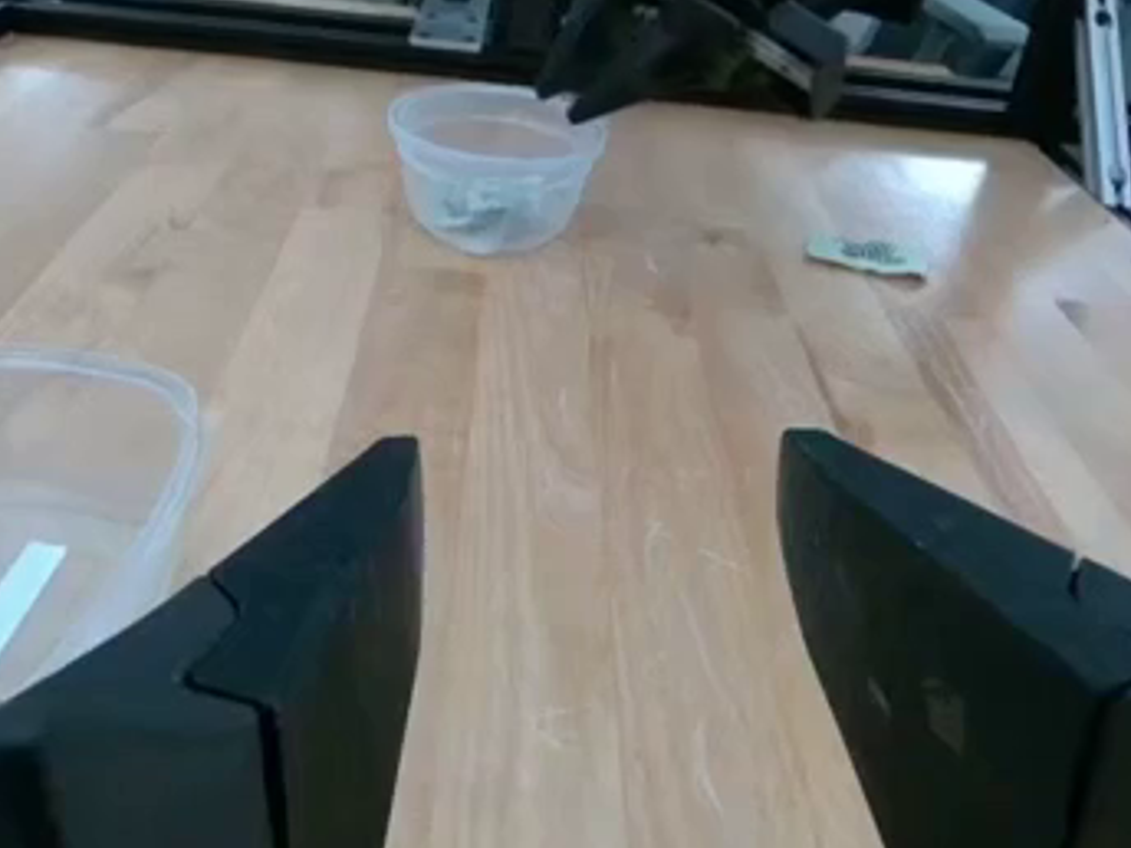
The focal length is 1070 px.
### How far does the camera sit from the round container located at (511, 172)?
49.1 cm

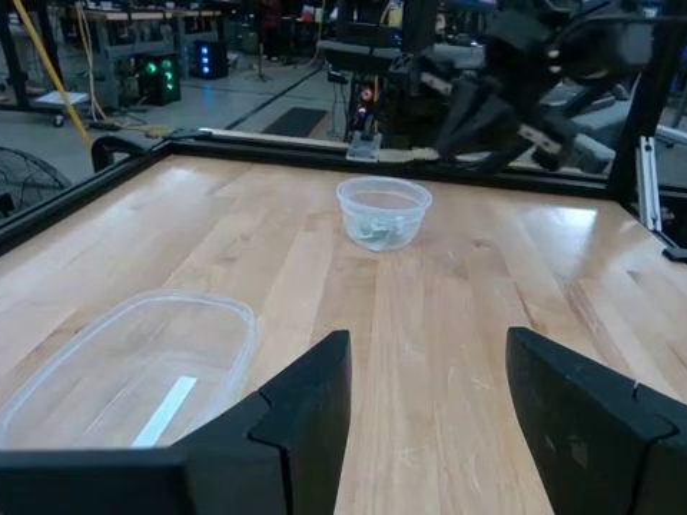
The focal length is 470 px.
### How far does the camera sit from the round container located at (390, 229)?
50.4 cm

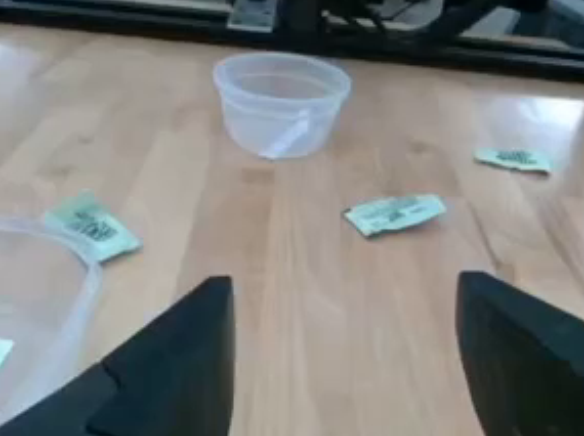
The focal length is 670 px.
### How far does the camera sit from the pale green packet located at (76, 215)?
41.9 cm

